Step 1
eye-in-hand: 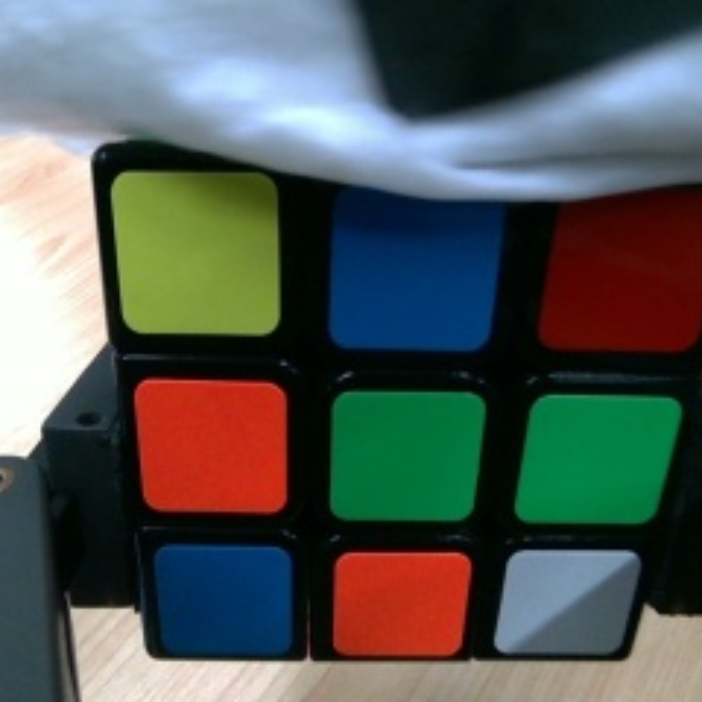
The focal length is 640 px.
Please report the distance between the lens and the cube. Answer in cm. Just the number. 6.8
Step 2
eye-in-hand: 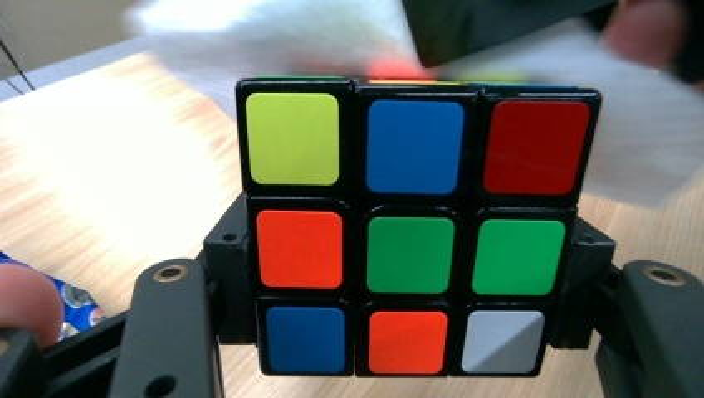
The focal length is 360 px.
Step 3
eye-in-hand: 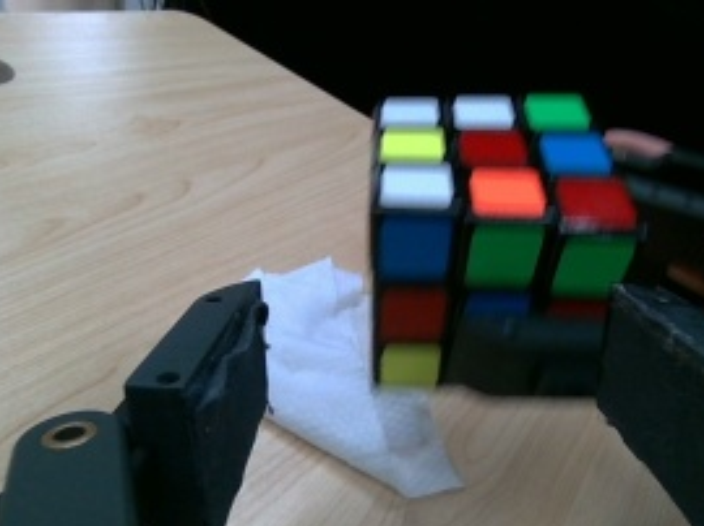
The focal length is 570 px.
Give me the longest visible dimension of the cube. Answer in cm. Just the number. 7.5
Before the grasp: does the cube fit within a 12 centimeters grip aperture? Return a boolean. true
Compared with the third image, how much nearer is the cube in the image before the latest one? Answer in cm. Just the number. 4.6
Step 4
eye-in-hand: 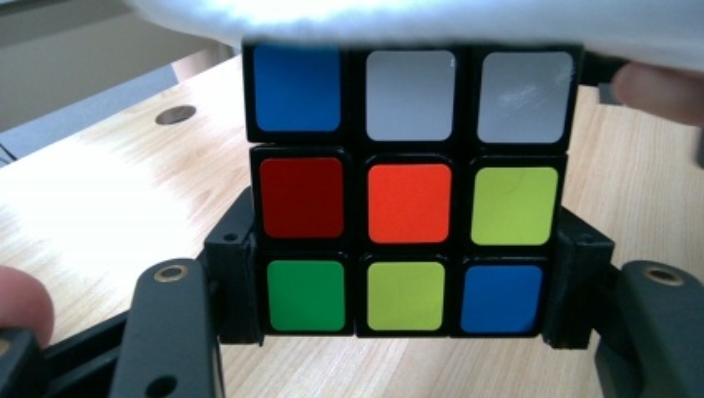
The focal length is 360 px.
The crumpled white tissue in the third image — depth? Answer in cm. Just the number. 26.0
